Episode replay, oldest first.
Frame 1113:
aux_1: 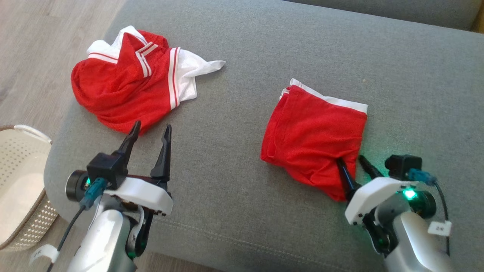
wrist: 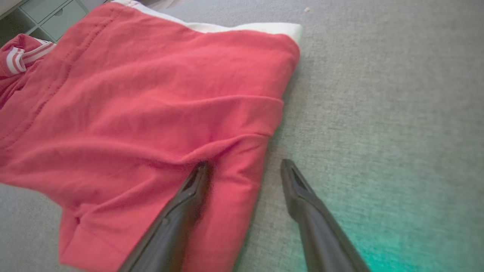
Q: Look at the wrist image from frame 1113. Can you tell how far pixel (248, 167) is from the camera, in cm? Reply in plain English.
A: Around 9 centimetres.
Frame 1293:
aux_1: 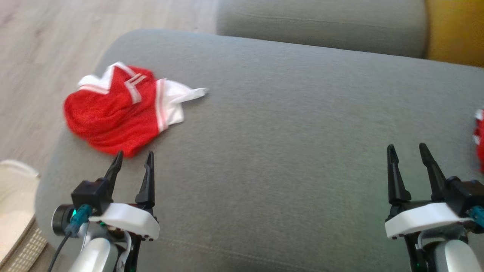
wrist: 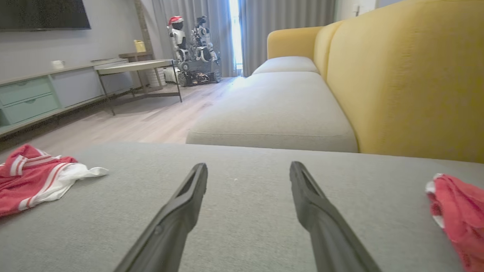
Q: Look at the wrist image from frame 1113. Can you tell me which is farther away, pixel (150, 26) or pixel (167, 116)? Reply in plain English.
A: Looks like pixel (150, 26).
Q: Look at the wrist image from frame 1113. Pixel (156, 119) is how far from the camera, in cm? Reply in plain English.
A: Around 10 centimetres.
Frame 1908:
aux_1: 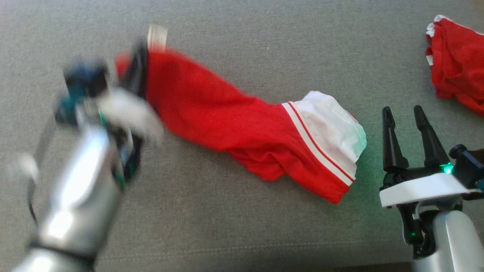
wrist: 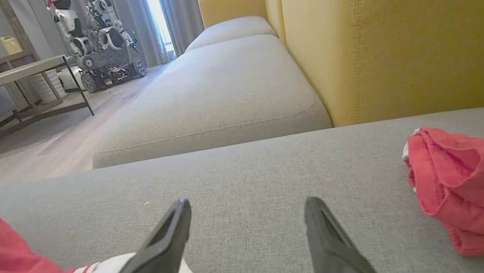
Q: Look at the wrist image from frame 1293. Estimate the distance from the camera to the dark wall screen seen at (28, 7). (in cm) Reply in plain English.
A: Somewhere near 192 centimetres.
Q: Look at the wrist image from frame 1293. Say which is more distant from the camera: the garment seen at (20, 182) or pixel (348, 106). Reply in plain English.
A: The farther one is pixel (348, 106).
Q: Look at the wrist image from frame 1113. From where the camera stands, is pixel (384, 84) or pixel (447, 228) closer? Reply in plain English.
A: Pixel (447, 228) is the nearer one.
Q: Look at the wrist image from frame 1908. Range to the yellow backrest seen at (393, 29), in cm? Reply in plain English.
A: About 48 centimetres from the camera.
